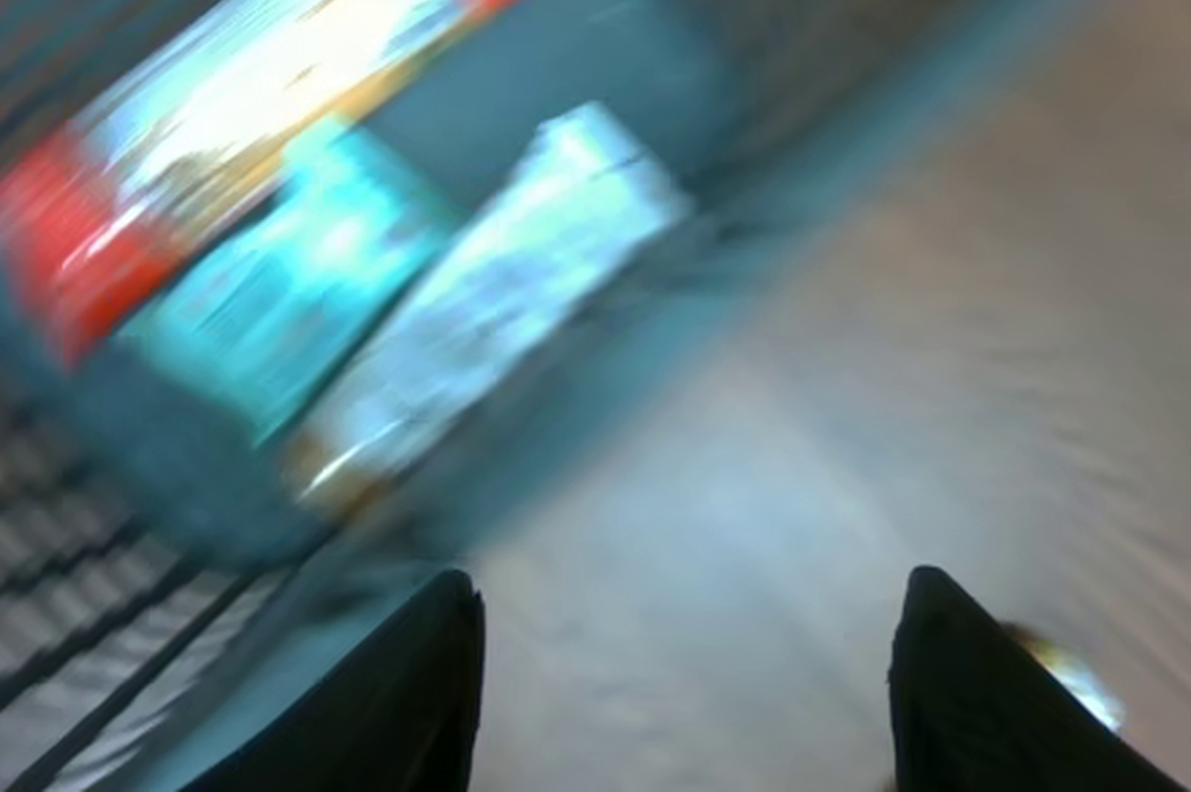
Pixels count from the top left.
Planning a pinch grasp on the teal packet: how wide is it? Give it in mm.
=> 78
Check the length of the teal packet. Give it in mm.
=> 143
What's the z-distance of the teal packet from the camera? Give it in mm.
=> 406
